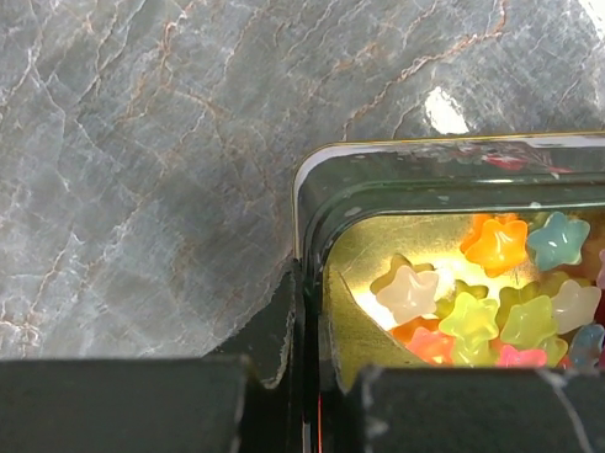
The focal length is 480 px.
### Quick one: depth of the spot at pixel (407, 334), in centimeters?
16.4 cm

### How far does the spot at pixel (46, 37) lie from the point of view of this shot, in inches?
7.1 in

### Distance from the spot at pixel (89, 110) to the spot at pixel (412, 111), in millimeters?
126 mm

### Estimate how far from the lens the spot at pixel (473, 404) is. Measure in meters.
0.032 m

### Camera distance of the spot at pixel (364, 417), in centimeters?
3.3 cm

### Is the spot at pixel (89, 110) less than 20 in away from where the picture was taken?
yes

